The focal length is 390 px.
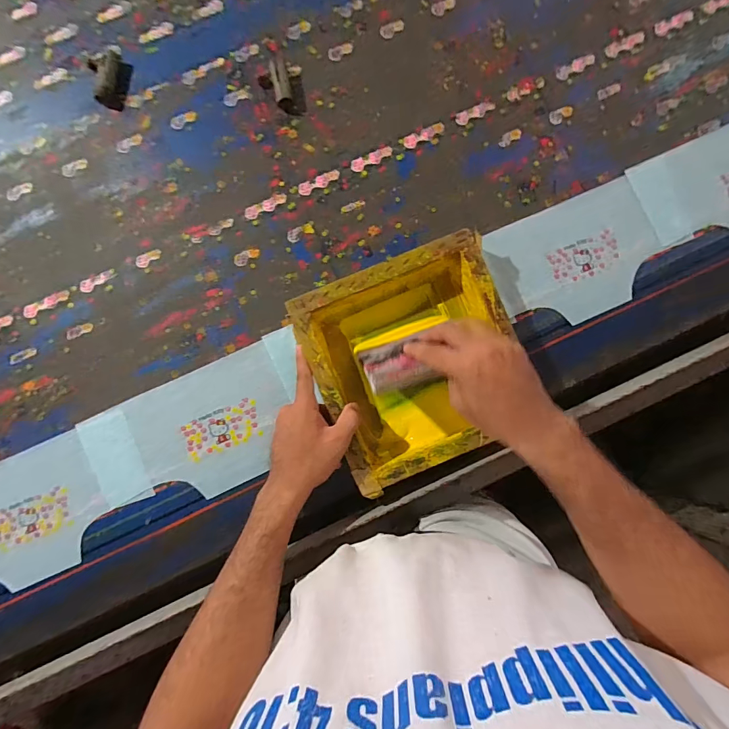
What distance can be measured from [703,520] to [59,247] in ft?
4.55

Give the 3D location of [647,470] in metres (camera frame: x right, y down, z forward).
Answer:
(1.010, 0.377, 1.377)

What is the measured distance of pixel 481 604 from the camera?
279 mm

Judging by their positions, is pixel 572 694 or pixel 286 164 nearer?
pixel 572 694

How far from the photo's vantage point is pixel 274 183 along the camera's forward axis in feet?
1.68

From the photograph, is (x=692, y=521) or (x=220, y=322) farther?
(x=692, y=521)

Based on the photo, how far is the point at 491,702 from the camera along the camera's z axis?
0.20 m

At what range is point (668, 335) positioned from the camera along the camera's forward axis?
19.66 inches

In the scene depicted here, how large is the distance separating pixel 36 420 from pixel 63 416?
0.03 meters

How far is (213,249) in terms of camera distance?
50.1 cm

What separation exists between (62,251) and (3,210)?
9.8cm

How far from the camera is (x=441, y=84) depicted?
52.3 cm

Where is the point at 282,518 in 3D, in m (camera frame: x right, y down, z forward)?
(-0.085, 0.159, 0.399)

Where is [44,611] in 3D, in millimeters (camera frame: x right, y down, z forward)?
(-399, 308, 481)

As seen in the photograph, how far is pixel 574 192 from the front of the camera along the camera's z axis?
51.3 centimetres

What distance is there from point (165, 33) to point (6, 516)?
0.67 m

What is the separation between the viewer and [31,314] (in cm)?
49.3

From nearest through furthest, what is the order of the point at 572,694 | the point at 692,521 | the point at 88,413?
the point at 572,694 < the point at 88,413 < the point at 692,521

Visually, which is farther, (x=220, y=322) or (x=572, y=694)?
(x=220, y=322)

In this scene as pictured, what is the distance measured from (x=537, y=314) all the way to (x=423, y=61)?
0.38 meters

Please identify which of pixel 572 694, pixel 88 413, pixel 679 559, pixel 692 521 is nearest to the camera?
pixel 572 694

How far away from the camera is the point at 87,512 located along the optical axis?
0.48m

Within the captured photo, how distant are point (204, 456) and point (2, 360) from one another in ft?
0.95
